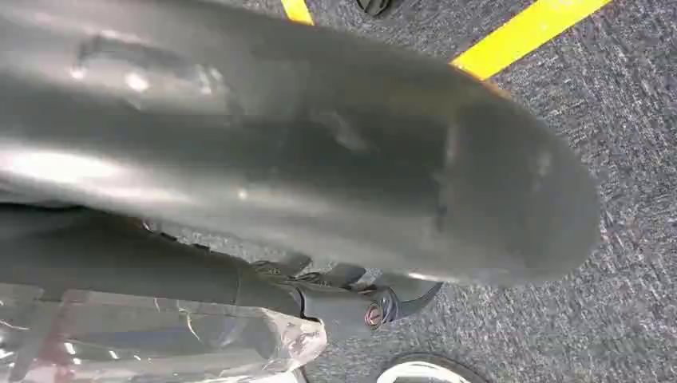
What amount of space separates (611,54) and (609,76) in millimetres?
29

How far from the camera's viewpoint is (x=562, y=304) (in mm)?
584

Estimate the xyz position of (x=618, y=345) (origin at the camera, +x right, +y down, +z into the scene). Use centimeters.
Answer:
(44.6, 24.3, 54.6)

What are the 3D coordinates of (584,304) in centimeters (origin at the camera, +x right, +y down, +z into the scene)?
(40.5, 18.3, 56.3)

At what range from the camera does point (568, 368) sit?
23.48 inches

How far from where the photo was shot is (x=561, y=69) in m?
0.523

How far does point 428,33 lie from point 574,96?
277 millimetres

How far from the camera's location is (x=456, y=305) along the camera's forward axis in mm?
696

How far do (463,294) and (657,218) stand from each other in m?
0.330

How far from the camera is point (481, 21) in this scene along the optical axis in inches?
23.31

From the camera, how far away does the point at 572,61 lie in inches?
20.16

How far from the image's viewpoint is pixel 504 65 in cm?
57.3

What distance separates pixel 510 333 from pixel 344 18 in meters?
0.720

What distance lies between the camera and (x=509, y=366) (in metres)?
0.655

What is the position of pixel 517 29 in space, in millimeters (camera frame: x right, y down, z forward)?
(289, -267, 554)

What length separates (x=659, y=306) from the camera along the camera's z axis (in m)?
0.505

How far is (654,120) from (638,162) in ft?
0.196

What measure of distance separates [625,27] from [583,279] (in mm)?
379
